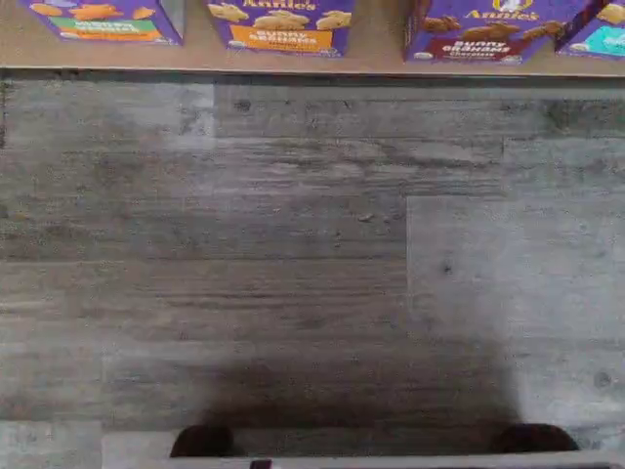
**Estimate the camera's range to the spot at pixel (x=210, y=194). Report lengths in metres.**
0.752

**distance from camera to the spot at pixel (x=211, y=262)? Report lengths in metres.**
0.750

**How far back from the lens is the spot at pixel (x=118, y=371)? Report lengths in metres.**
0.745

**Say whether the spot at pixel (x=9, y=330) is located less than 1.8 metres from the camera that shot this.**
Yes

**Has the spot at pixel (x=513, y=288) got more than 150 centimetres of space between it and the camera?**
No

